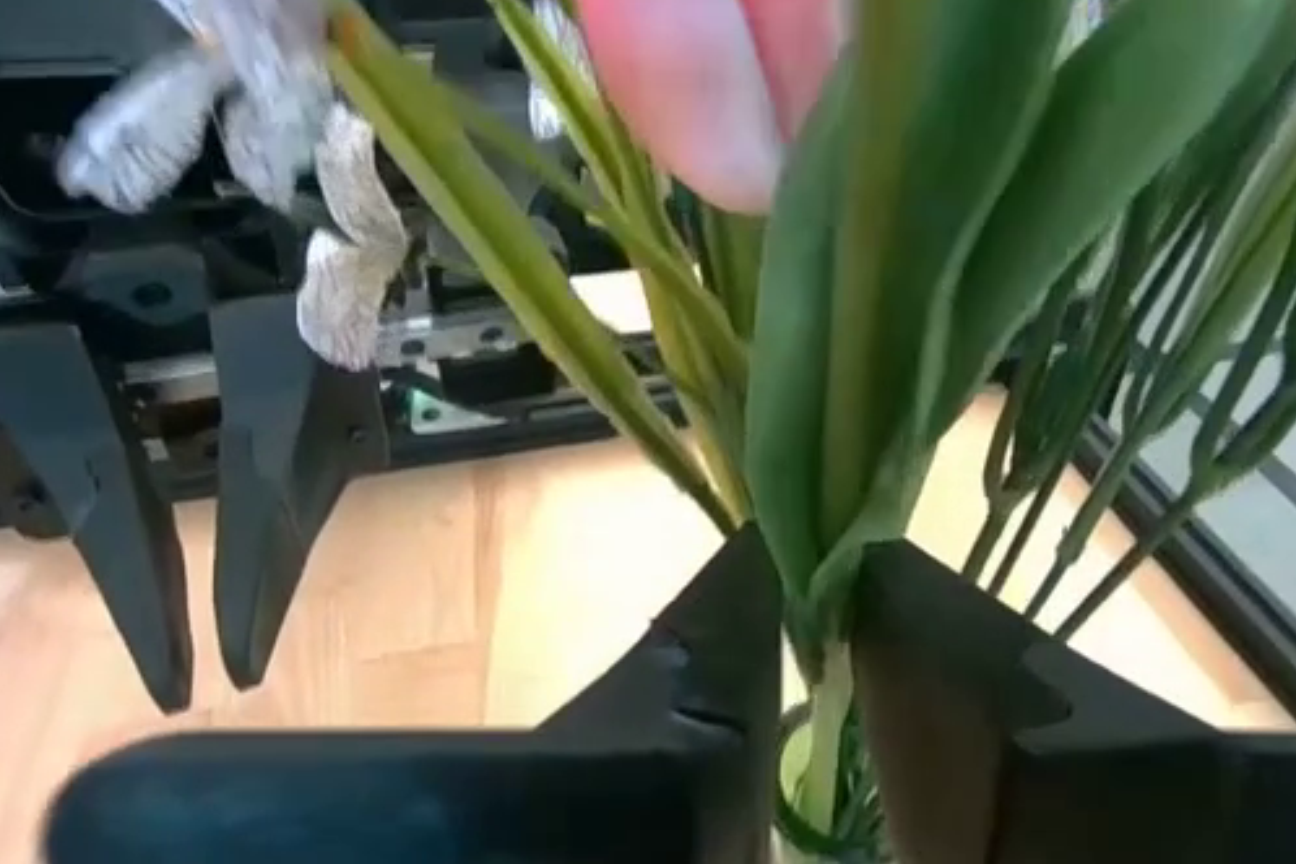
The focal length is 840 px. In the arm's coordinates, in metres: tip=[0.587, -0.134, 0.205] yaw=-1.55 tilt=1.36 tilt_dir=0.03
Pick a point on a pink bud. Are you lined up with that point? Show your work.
Pink bud: at (711, 53)
Spot straight below the gripper: (820, 552)
Gap right in the image ≈ -0.013 m
Gap up in the image ≈ 0.018 m
Image right, in the arm's axes = (cos(yaw), sin(yaw)) = (cos(-1.55), sin(-1.55)) = (0.021, -1.000)
Image up, in the arm's axes = (-sin(yaw), cos(yaw)) = (1.000, 0.021)
Move = gap right × image right + gap up × image up = -0.013 × (0.021, -1.000) + 0.018 × (1.000, 0.021) = (0.018, 0.013) m
Target = tip + move = (0.587, -0.134) + (0.018, 0.013) = (0.605, -0.121) m
Length of the move = √(0.018² + 0.013²) = 0.022 m
Lined up (within 0.02 m)? 0.022 ≥ 0.02, so no
